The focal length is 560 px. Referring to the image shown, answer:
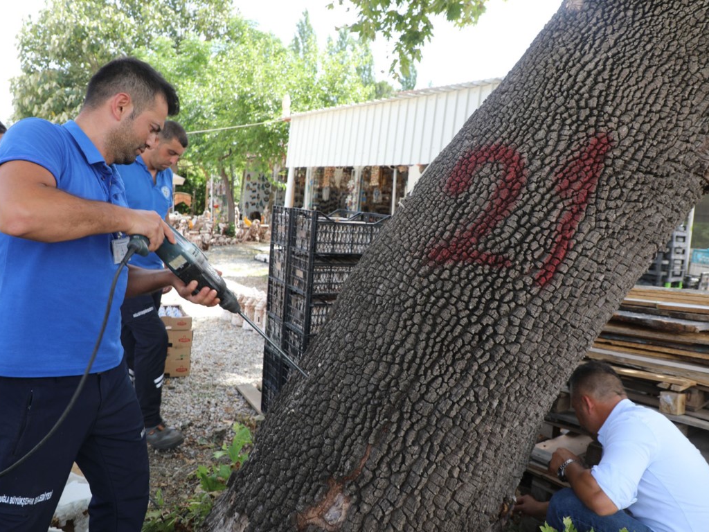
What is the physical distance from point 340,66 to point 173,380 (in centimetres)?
1619

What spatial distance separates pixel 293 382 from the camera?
2.28 m

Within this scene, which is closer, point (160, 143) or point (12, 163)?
point (12, 163)

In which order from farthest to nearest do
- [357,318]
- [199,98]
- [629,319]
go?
[199,98], [629,319], [357,318]

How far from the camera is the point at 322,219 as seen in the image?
407cm

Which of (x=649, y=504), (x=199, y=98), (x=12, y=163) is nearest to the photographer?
(x=12, y=163)

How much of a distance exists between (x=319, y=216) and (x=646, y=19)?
2597 millimetres

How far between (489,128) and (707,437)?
258cm

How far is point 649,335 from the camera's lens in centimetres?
345

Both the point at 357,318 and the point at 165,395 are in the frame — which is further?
the point at 165,395

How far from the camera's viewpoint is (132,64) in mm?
2040

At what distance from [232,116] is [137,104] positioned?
17370 mm

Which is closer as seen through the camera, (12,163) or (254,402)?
(12,163)

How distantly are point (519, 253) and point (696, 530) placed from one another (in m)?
1.68

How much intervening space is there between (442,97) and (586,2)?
7322 millimetres

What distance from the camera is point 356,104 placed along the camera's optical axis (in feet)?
37.2

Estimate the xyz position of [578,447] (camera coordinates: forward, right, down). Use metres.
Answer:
(3.36, 1.36, 1.10)

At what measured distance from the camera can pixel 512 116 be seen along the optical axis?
1.96 m

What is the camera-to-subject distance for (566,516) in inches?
106

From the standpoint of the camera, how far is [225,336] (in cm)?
755

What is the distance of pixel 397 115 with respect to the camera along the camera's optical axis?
33.3ft

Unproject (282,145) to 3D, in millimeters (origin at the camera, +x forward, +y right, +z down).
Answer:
(19103, -2431, -4084)

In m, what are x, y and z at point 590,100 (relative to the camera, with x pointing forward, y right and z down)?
(1.82, 0.78, -0.55)
